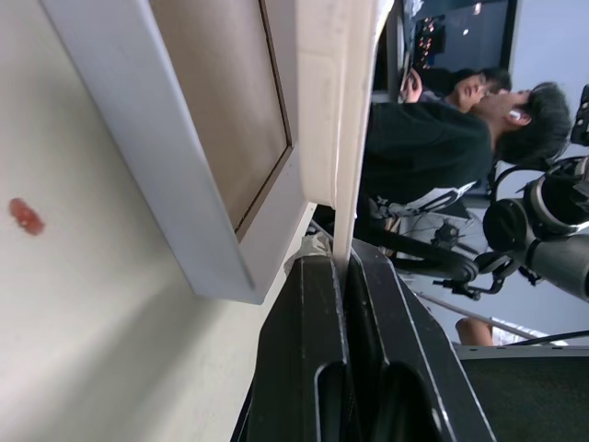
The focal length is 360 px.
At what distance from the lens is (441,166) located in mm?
958

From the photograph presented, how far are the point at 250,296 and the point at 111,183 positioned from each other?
46 mm

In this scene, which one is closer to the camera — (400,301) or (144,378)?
(400,301)

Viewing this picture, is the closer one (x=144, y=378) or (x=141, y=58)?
(x=141, y=58)

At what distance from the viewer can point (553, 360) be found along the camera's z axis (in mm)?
236

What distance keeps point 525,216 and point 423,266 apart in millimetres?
574

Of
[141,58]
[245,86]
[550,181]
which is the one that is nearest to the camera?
[141,58]

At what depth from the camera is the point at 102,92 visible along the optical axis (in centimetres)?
7.2

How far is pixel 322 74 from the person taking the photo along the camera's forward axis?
0.058 m

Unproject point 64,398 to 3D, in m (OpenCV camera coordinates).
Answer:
(-0.046, 0.035, 0.072)

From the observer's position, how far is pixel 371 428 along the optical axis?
0.061 meters

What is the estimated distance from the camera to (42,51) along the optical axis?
2.58 inches

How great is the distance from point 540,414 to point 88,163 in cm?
26.7

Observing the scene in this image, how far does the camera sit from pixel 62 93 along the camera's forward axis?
7.0cm

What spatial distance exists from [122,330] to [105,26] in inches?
2.53

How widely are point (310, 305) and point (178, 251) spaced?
0.155 feet

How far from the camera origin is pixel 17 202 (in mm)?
64

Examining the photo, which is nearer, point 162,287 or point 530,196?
point 162,287

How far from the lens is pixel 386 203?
95.6cm

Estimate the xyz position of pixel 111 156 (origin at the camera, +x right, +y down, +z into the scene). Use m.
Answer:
(-0.041, -0.015, 0.080)

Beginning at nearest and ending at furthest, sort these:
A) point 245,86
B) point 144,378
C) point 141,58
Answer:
point 141,58 → point 144,378 → point 245,86

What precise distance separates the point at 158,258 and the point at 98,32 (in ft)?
0.176

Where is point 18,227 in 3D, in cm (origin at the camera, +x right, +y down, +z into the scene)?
(-5.0, 0.1, 6.5)
